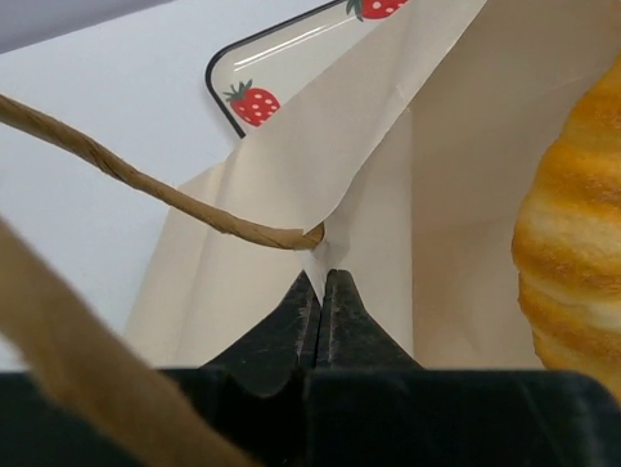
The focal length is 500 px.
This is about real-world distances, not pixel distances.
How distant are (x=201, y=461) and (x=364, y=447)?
0.014m

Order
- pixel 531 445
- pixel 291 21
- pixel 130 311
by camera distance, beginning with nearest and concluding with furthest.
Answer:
pixel 531 445, pixel 130 311, pixel 291 21

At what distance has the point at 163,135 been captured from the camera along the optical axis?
474mm

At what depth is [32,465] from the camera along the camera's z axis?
3.3cm

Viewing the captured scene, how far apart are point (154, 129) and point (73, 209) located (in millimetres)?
101

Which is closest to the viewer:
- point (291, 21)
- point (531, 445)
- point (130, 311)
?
point (531, 445)

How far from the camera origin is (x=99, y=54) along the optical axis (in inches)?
20.39

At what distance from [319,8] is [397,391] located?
1.864ft

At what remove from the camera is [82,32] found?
1.743 ft

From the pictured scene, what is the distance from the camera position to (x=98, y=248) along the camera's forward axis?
42.7 centimetres

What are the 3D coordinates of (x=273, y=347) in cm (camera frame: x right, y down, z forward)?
(-0.6, 2.0, 8.9)

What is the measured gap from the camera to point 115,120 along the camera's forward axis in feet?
1.587

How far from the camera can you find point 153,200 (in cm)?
44.5

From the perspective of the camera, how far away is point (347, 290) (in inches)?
4.84

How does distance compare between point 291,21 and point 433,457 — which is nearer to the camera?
point 433,457

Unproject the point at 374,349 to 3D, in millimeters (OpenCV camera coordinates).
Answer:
(11, 20, 87)

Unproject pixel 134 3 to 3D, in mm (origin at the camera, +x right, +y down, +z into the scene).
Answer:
(-183, -240, 530)

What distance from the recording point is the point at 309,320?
103 millimetres

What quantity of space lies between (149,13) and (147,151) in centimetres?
17.7

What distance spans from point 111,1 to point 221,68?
0.137 metres

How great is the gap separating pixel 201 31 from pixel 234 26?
0.035m
